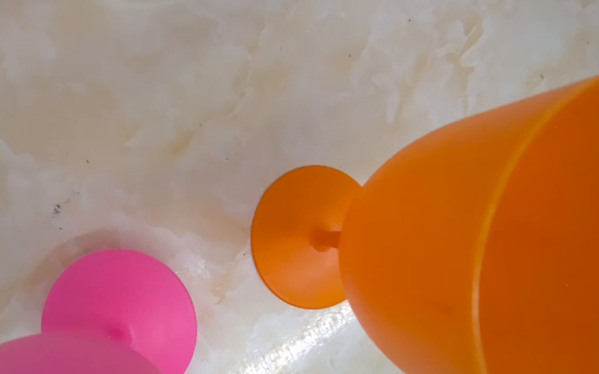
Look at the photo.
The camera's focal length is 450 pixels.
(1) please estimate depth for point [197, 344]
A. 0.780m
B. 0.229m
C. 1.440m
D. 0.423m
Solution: B
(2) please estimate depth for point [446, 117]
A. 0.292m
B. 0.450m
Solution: A
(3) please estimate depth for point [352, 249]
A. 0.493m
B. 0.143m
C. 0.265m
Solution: B
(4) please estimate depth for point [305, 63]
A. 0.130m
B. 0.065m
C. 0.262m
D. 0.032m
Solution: C
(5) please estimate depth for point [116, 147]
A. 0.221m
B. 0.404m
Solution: A
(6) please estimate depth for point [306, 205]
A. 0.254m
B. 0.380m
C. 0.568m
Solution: A
